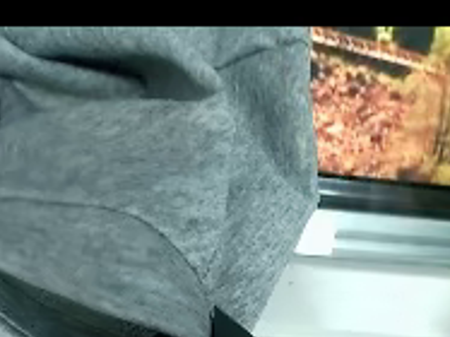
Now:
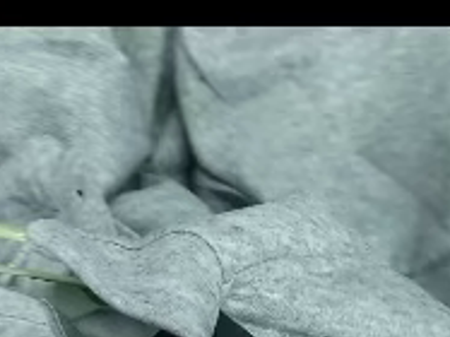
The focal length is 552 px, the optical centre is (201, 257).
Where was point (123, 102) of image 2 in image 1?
out of view
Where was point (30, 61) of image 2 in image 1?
out of view
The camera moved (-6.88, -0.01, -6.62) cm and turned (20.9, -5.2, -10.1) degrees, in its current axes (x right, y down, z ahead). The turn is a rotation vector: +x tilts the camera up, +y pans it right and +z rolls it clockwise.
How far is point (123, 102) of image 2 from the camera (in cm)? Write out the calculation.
In image 1: out of view, so can't triangulate
Depth by eye ≈ 36.0 cm
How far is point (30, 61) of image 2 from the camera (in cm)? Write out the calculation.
In image 1: out of view, so can't triangulate
Depth by eye ≈ 37.4 cm
